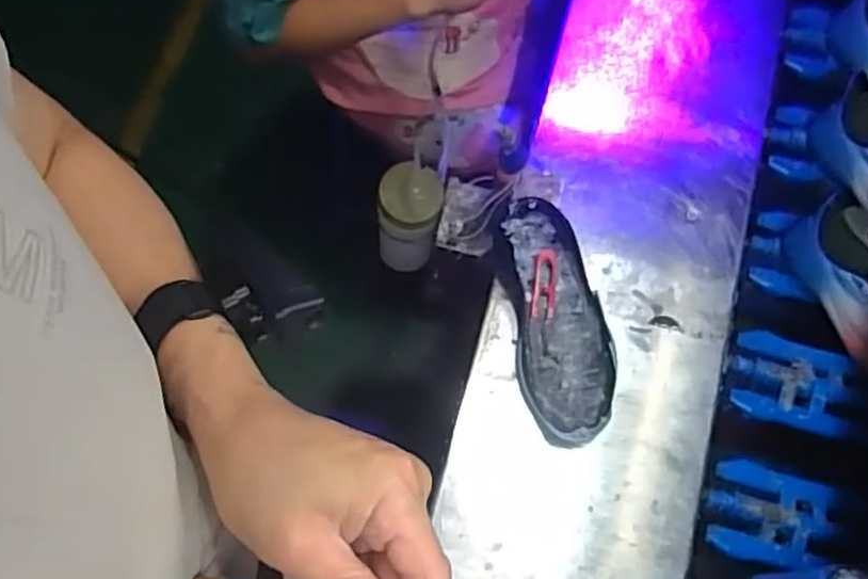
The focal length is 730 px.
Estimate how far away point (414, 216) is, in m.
0.832
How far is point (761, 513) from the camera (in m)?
0.713
